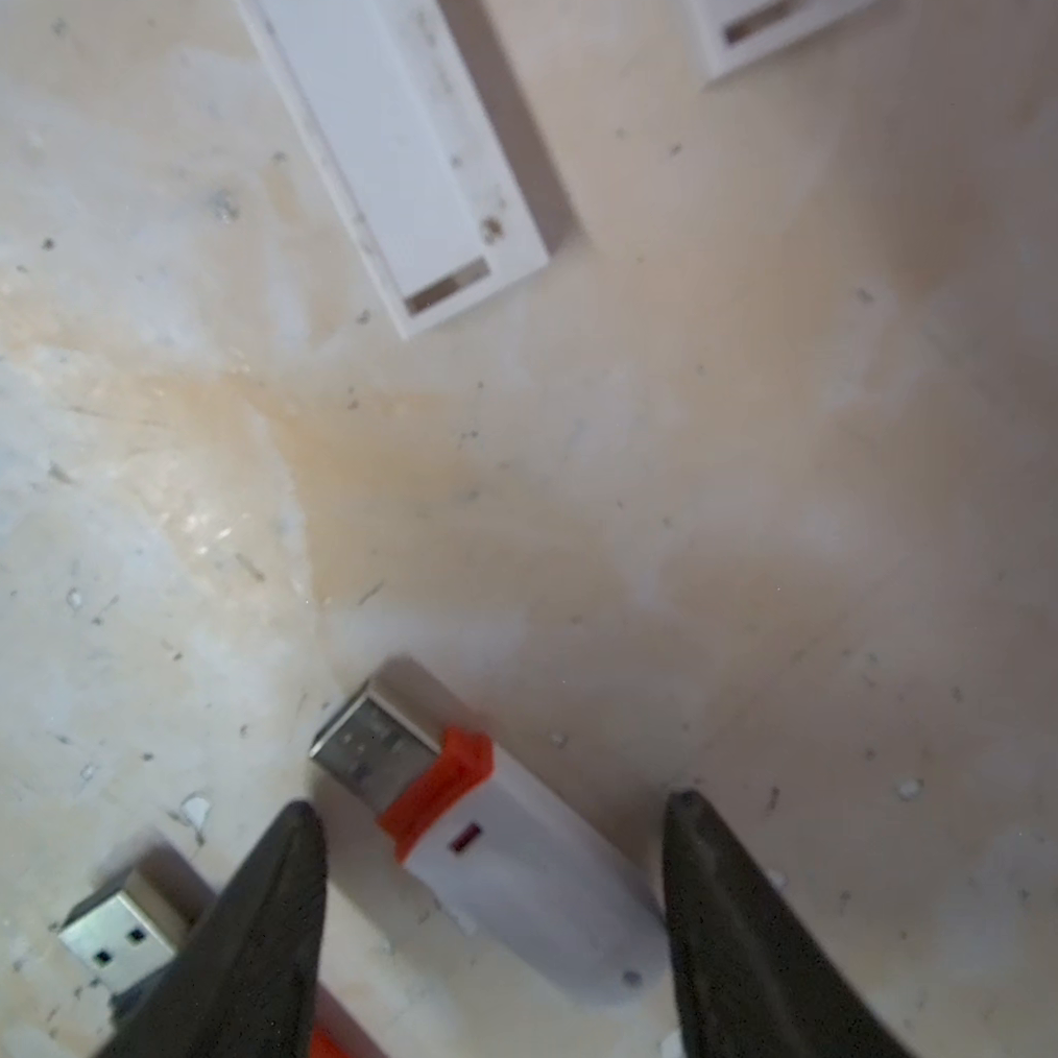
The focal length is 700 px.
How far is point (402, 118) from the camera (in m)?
0.073
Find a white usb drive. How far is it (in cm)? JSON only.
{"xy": [517, 858], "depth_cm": 9.3}
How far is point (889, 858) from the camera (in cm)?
10.1
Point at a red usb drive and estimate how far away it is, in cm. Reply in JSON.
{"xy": [120, 929], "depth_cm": 9.5}
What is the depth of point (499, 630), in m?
0.092
